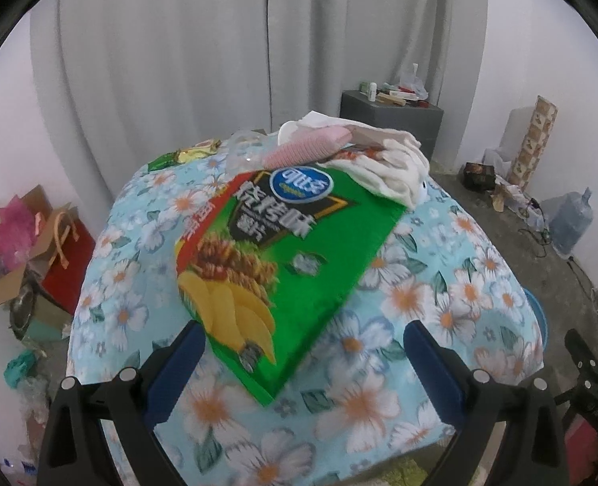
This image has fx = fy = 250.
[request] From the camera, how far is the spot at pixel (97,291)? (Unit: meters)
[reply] That's 0.237 meters.
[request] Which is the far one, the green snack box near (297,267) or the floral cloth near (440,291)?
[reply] The floral cloth is more distant.
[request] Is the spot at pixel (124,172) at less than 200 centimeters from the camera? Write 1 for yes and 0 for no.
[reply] 1
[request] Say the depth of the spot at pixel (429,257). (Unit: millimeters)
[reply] 260 millimeters, roughly.
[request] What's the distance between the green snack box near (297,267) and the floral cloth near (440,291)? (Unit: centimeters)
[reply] Approximately 16.6 centimeters.
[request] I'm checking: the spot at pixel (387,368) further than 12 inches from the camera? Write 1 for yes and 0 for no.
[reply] 0
